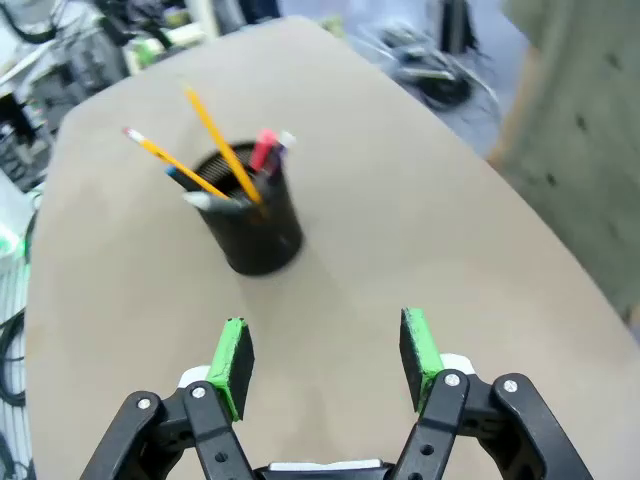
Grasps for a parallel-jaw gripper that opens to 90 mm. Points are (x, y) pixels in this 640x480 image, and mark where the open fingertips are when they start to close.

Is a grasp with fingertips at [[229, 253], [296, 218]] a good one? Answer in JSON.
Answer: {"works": false, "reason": "misses"}

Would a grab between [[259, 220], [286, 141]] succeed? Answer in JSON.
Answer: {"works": true}

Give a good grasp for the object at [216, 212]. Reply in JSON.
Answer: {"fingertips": [[217, 180], [302, 143]]}

